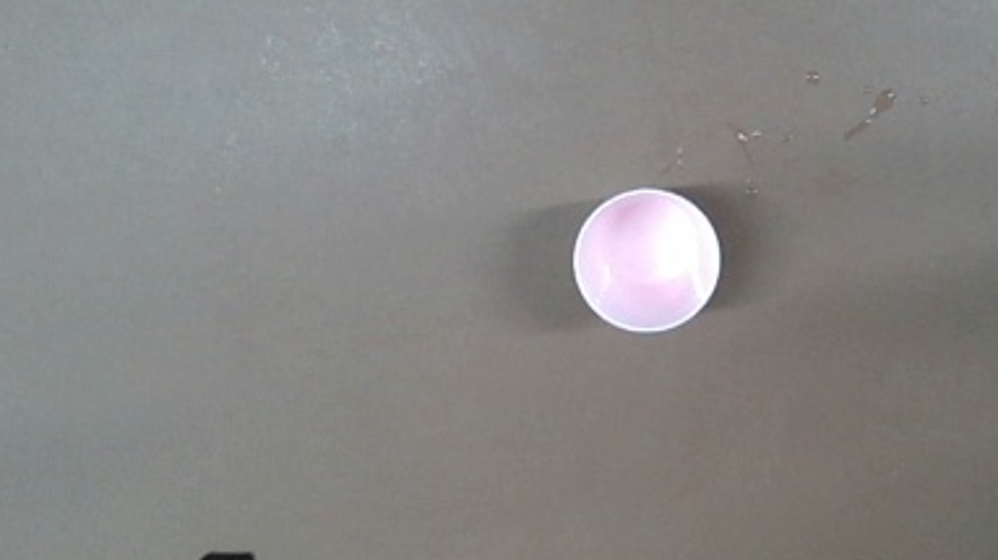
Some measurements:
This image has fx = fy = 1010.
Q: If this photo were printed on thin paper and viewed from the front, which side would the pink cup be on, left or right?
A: Right
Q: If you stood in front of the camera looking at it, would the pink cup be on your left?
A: Yes
